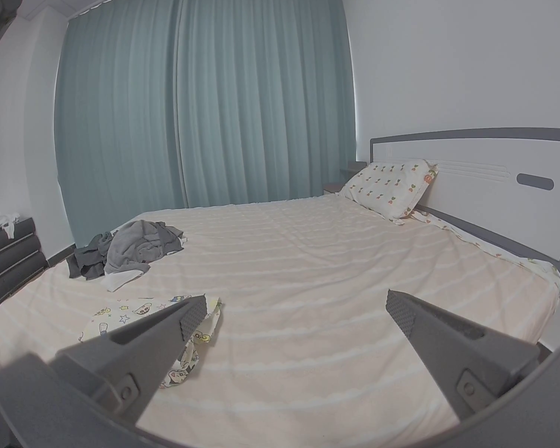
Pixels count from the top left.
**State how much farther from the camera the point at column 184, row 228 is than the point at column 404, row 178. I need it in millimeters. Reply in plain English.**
In this image, the point at column 184, row 228 is behind the point at column 404, row 178 by roughly 143 mm.

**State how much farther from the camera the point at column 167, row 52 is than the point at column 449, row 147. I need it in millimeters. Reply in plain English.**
In this image, the point at column 167, row 52 is behind the point at column 449, row 147 by roughly 520 mm.

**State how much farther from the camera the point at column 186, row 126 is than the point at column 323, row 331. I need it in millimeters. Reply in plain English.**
In this image, the point at column 186, row 126 is behind the point at column 323, row 331 by roughly 1113 mm.

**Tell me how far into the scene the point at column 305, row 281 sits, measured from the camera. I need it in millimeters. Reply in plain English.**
Relative to the camera, the point at column 305, row 281 sits at a depth of 539 mm.

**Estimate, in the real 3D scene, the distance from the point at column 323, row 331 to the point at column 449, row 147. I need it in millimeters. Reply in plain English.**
The distance of the point at column 323, row 331 from the point at column 449, row 147 is about 994 mm.

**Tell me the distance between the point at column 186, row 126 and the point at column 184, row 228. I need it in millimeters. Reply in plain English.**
Measured in 3D, the distance from the point at column 186, row 126 to the point at column 184, row 228 is 1011 mm.

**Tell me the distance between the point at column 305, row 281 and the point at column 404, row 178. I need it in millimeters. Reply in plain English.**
The Euclidean distance from the point at column 305, row 281 to the point at column 404, row 178 measures 825 mm.

